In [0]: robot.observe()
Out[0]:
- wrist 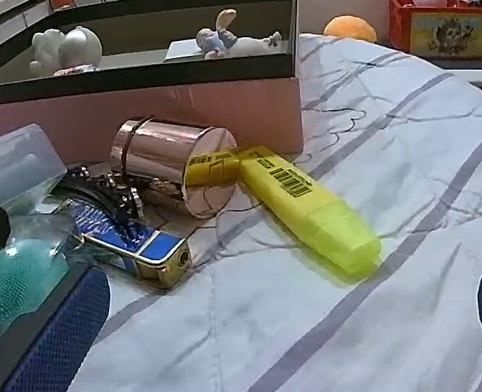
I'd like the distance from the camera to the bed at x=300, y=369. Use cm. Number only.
14
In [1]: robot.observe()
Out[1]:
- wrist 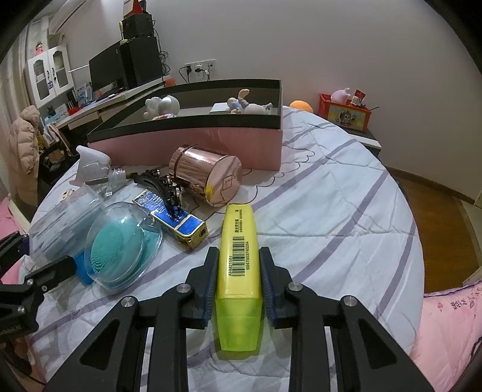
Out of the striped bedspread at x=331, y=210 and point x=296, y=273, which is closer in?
point x=296, y=273
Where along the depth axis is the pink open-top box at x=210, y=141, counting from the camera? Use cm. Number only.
17
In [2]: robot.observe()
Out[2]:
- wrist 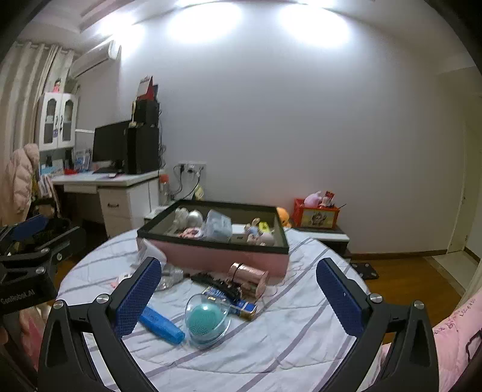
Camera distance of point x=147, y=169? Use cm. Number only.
127
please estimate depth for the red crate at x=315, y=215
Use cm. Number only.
123
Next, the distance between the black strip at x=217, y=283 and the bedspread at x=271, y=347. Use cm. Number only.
12
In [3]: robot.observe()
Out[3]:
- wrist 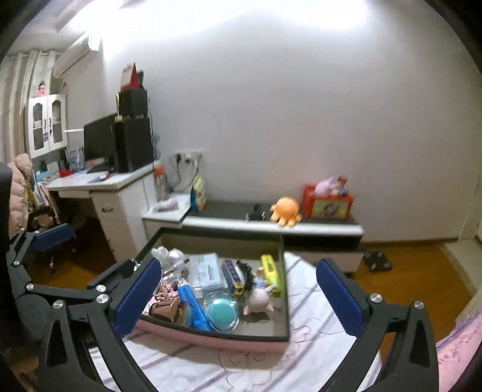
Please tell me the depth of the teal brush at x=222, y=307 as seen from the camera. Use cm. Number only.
24
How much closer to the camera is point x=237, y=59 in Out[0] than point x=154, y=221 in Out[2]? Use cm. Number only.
15
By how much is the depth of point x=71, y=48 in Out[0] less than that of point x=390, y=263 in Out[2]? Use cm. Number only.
101
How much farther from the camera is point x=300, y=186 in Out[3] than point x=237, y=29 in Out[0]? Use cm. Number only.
85
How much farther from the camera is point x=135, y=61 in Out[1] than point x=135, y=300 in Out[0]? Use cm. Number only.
59
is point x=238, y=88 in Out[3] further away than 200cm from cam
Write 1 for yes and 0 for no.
0
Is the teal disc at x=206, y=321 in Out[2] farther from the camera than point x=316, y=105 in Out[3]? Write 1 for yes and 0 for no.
0
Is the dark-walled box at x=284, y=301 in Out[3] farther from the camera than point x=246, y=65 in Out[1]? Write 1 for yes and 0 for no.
0
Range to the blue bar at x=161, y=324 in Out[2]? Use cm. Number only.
17
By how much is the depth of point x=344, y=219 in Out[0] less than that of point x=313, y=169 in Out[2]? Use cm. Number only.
117
